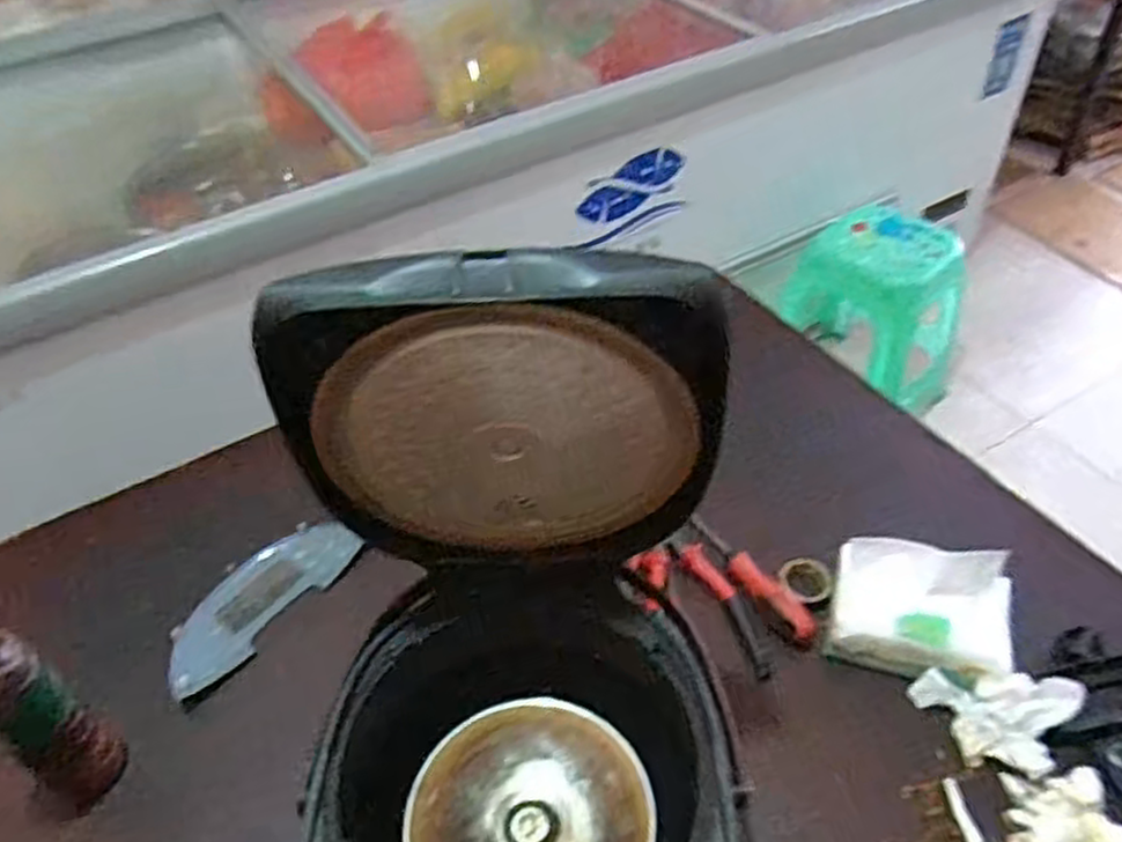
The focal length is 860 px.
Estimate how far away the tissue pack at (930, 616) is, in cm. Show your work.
Endpoints: (829, 608), (1010, 608)
True span ≈ 15.3 cm
Span in the image = 1010 − 829 = 181 px
Depth = focal length × true span / span in the image = 860 × 15.3 / 181 = 72.7 cm
